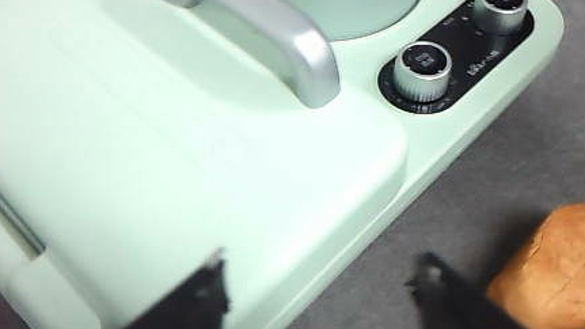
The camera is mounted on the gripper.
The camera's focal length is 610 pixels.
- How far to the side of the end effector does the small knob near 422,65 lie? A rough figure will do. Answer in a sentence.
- The left/right gap between the gripper fingers and the small knob near 422,65 measures 2 in right.
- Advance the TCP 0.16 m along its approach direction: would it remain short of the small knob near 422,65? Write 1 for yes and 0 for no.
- 1
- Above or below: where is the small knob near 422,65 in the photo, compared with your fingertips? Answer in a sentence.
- The small knob near 422,65 appears above the fingertips in the photo.
